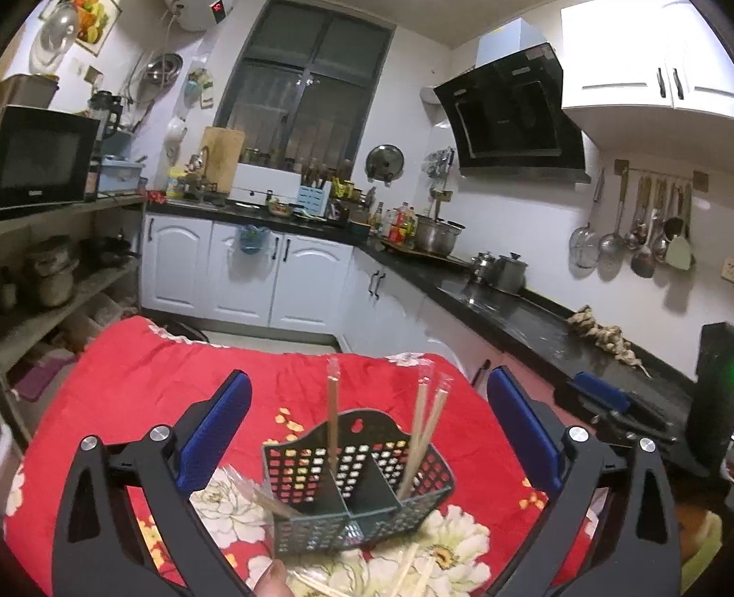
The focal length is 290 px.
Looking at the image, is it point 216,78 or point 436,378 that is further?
point 216,78

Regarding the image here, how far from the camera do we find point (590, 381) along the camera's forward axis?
18.7 cm

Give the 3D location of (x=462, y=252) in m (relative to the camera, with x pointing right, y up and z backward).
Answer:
(0.561, 0.272, -1.631)

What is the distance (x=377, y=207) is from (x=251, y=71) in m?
1.56

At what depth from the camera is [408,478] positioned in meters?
0.27

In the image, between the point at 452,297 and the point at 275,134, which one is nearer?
the point at 452,297

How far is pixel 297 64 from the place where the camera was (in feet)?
5.63

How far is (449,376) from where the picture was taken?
636mm

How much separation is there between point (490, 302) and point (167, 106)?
209.9 centimetres

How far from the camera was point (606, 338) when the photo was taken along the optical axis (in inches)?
24.76

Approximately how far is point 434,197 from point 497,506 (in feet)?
6.43

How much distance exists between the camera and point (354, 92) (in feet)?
6.30

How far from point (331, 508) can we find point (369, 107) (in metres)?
2.38

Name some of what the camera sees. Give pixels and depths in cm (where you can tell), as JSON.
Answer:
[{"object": "black counter", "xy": [530, 319]}, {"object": "red flowered tablecloth", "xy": [144, 371], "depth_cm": 37.4}, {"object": "dark grey perforated utensil basket", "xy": [314, 525], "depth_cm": 18.1}]

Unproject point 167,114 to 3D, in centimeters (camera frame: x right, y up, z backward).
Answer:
(-127.2, 116.5, -123.4)

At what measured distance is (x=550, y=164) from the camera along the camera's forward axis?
0.96m

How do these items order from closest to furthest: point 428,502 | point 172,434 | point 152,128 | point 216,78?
point 172,434 < point 428,502 < point 152,128 < point 216,78

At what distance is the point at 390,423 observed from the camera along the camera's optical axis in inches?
10.55
